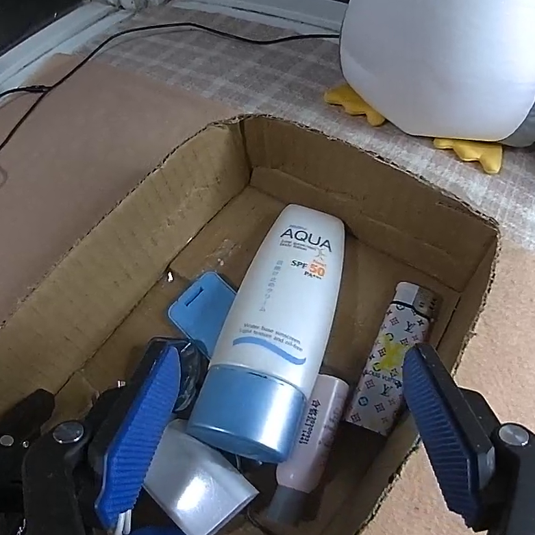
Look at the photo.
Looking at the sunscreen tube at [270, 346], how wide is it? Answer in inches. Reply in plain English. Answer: Side to side, the width of the sunscreen tube at [270, 346] is about 1.8 in.
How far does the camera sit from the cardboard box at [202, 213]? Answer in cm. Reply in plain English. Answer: The cardboard box at [202, 213] lies at roughly 25.5 cm from the camera.
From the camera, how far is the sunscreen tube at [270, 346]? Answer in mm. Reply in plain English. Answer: In this image, the depth of the sunscreen tube at [270, 346] is roughly 173 mm.
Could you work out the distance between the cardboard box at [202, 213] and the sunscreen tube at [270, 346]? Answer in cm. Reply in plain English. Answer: The Euclidean distance from the cardboard box at [202, 213] to the sunscreen tube at [270, 346] measures 11.1 cm.
